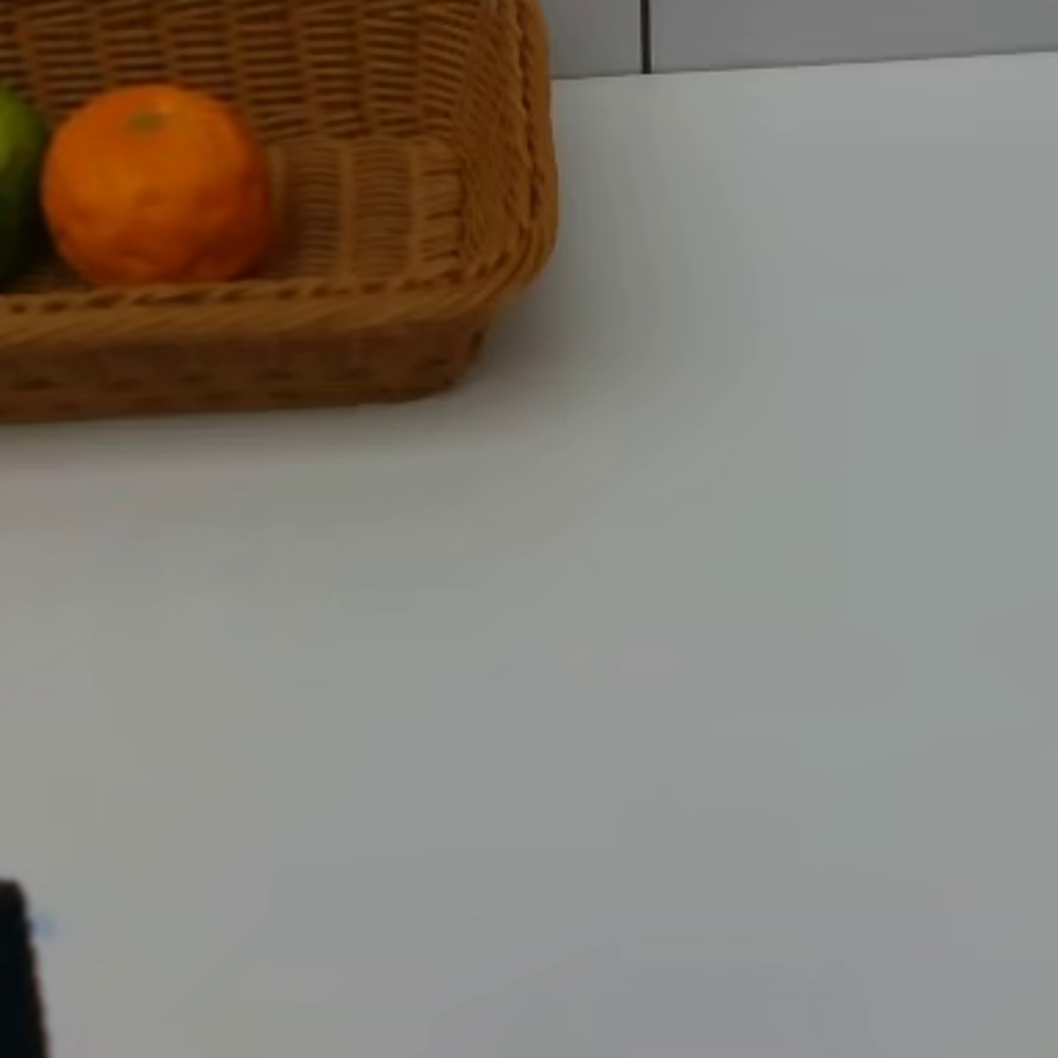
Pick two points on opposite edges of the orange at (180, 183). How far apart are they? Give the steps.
True span: about 7.1 cm
Endpoints: (42, 188), (267, 181)
Apparent span = sqrt((267 - 42)^2 + (188 - 181)^2) = 225 px
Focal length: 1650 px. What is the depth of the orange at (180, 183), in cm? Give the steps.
Distance from the camera = focal length * true span / apparent span = 1650 * 7.1 / 225 = 52.1 cm
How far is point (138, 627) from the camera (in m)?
0.486
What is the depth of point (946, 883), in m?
0.420
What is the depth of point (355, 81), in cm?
61.9
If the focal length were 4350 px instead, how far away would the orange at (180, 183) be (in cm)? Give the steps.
Distance from the camera = focal length * true span / apparent span = 4350 * 7.1 / 225 = 137.3 cm
